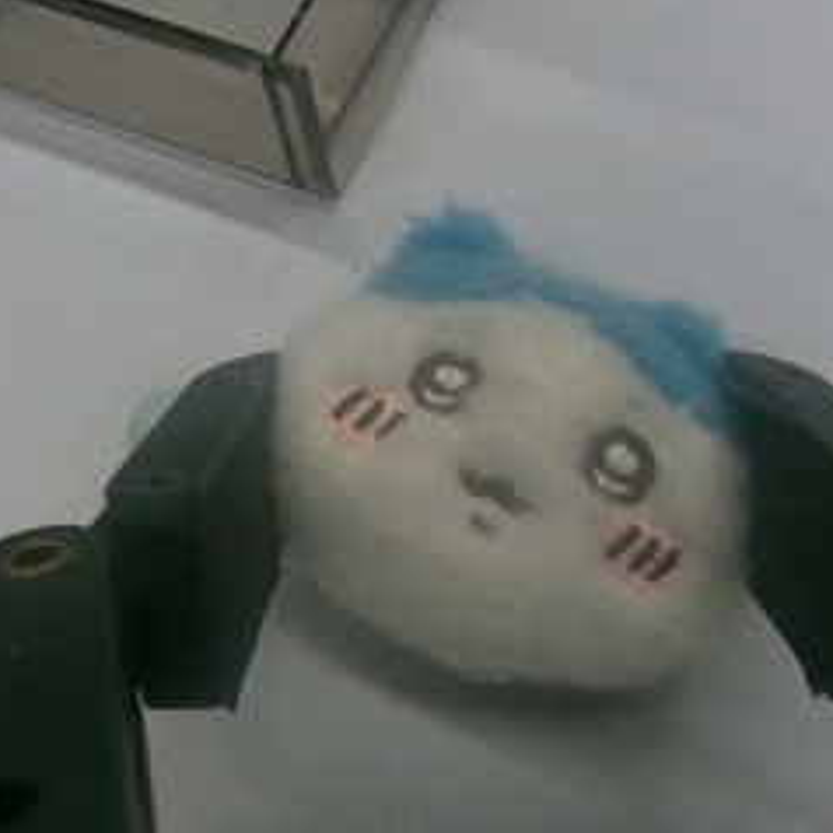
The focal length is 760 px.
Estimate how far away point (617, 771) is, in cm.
10.0
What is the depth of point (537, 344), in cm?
7.4
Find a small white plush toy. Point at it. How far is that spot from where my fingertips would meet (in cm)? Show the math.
Where the fingertips would meet: pixel (502, 471), depth ≈ 11.2 cm
Small white plush toy: pixel (509, 463), depth ≈ 7.0 cm
Forward = object depth − fingertip depth = 7.0 − 11.2 = -4.2 cm
Right of the fingertips ≈ -0.3 cm
Down from the fingertips ≈ -0.4 cm
Total distance = √(forward² + right² + down²) = √((-4.2)² + (-0.3)² + (-0.4)²) = 4.2 cm
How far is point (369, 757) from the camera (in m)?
0.101
